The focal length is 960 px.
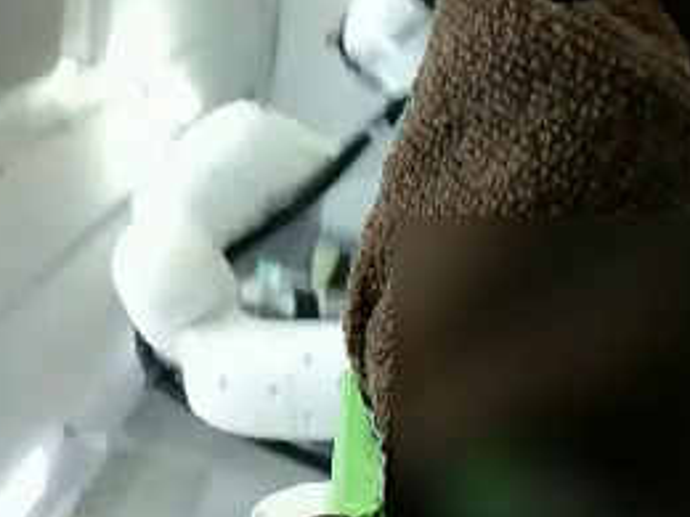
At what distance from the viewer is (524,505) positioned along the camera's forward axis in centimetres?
8.2

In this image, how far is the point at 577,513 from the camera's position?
8.1 centimetres

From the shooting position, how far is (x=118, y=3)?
3630mm

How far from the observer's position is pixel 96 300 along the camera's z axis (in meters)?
4.039
